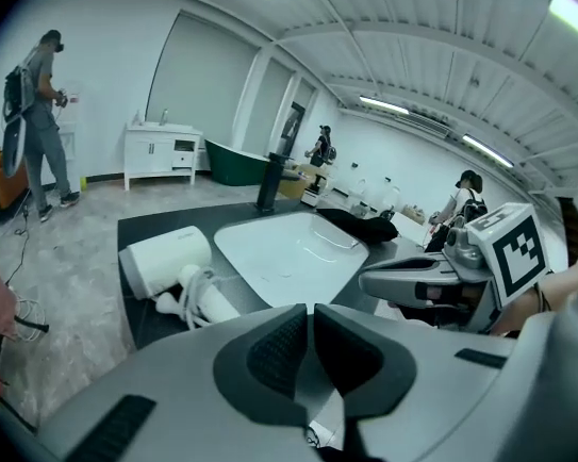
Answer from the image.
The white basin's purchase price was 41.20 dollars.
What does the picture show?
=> A gripper's view of a dark countertop with a white basin and a hair dryer, with a green bathtub, a white cabinet and several people wearing backpacks beyond it.
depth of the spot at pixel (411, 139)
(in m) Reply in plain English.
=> From the viewpoint of this photo, the spot at pixel (411, 139) is 3.29 meters away.
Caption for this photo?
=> A white hair dryer lies beside a sink basin in a bright room with people in the background.
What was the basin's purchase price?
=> The basin's purchase price was 41.20 dollars.
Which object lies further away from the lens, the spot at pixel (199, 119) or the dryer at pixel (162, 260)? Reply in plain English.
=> In this photo, of the spot at pixel (199, 119) and the dryer at pixel (162, 260), the more distant one is the spot at pixel (199, 119).
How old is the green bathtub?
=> Can't tell from the photo.
